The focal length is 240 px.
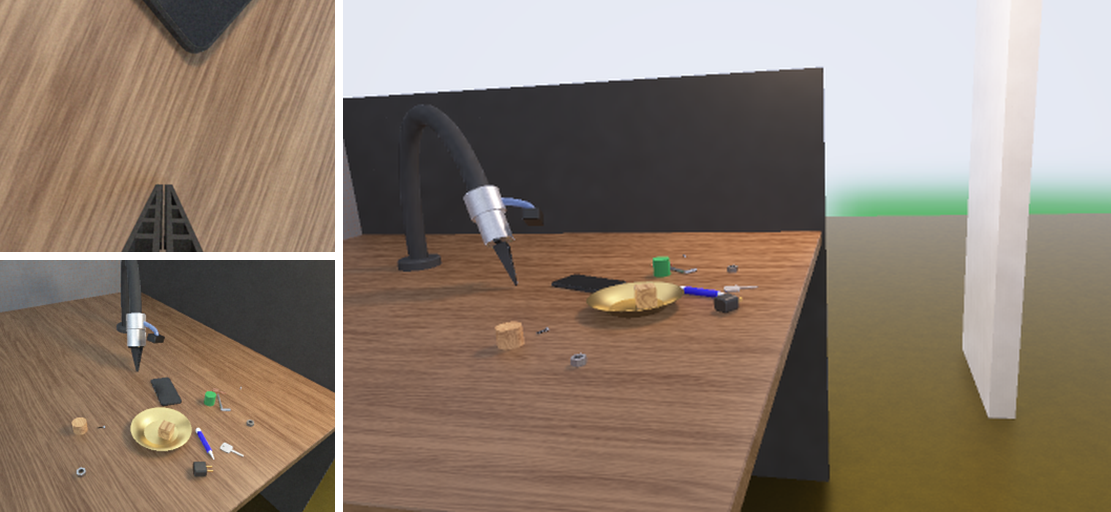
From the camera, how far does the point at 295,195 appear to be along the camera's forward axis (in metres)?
0.17

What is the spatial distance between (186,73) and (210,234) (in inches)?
3.61

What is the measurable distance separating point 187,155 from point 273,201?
7.2 cm

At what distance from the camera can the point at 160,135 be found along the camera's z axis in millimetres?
123

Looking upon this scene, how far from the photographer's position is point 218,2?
0.12 metres

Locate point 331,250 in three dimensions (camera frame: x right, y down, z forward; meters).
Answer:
(0.123, 0.094, 0.185)

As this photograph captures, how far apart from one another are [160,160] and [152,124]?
1.9 cm

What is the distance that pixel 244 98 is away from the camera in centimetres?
14.2

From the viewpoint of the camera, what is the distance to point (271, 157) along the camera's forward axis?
0.504ft

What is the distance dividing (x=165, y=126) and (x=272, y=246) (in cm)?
11.2

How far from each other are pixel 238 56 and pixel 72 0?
0.09 m

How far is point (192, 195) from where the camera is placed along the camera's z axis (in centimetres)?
13.3

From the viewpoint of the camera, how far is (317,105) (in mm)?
166

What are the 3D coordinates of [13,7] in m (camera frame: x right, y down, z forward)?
(-0.061, -0.047, 0.094)

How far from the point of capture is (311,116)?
165 mm

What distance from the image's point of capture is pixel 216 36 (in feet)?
0.40

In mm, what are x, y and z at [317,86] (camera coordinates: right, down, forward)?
(100, -26, 165)
